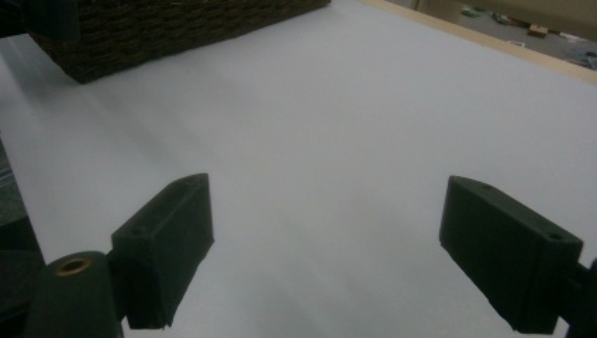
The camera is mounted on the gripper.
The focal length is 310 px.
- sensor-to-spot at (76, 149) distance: 24.8 centimetres
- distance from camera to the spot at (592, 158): 25.6 centimetres
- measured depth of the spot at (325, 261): 18.8 centimetres
